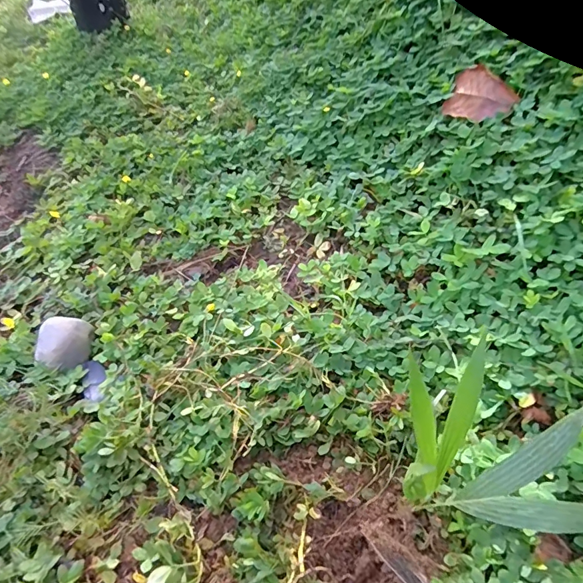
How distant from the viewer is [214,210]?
2.832ft

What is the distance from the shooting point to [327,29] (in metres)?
1.154

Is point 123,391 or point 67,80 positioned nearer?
point 123,391

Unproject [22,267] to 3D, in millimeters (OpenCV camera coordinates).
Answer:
(-548, -49, 834)

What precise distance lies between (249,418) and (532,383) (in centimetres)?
36.1

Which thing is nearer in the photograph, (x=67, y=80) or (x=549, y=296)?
(x=549, y=296)

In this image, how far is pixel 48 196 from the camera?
98.8cm

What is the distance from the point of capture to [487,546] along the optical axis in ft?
1.422

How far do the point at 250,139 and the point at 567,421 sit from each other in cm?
88.8

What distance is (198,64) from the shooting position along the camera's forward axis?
136.3cm

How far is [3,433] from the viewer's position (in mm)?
565

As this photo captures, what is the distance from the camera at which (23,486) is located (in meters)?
0.534

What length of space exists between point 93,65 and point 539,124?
1342 millimetres

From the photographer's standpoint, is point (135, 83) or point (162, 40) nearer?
point (135, 83)

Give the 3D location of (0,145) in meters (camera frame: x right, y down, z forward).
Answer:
(-0.851, -0.427, 1.197)

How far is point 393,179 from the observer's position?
826mm

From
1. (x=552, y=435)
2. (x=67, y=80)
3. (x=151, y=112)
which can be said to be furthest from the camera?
(x=67, y=80)

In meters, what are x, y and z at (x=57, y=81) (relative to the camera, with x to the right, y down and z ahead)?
(-0.758, -0.680, 1.328)

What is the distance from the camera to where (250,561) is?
0.452 metres

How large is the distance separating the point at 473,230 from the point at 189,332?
501mm

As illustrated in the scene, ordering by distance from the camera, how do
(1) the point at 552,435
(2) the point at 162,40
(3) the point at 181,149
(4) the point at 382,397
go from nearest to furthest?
1. (1) the point at 552,435
2. (4) the point at 382,397
3. (3) the point at 181,149
4. (2) the point at 162,40

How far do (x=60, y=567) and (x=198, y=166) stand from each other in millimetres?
812

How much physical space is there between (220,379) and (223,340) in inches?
2.51
